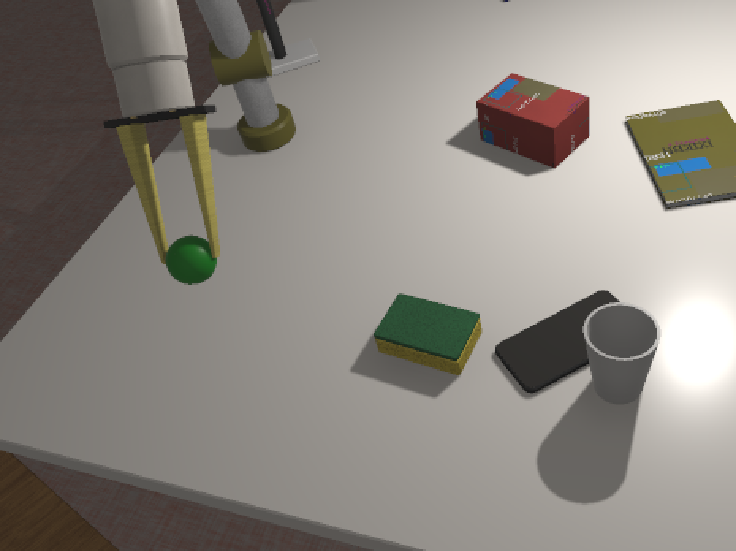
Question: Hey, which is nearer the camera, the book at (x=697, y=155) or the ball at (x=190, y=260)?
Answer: The ball is closer to the camera.

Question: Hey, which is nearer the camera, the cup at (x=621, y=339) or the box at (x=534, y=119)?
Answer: The cup is closer to the camera.

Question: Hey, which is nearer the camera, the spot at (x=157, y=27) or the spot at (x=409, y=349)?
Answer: The spot at (x=157, y=27) is closer to the camera.

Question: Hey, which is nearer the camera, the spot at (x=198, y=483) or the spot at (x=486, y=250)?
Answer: The spot at (x=198, y=483) is closer to the camera.

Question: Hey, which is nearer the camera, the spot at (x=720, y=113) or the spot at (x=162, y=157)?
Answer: The spot at (x=720, y=113) is closer to the camera.

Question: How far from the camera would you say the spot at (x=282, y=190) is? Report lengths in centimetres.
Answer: It's about 100.8 cm away.

